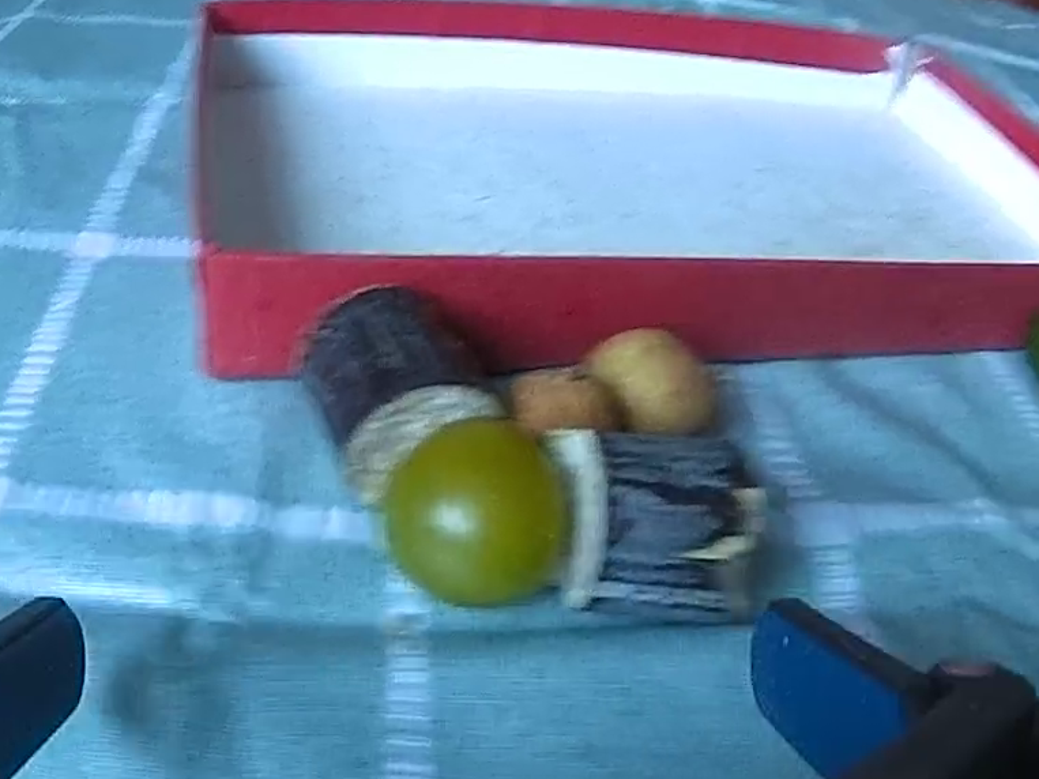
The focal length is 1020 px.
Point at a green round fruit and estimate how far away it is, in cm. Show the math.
Pixel: (474, 508)
Edge pixels: (464, 421), (487, 605)
Size in pixels = √((487 − 464)² + (605 − 421)²) = 185 px
Actual size ≈ 3.2 cm
Distance from the camera = focal length × actual size / size in pixels = 1020 × 3.2 / 185 = 17.6 cm
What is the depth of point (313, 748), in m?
0.153
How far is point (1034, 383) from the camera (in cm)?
25.7
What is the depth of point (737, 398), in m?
0.240
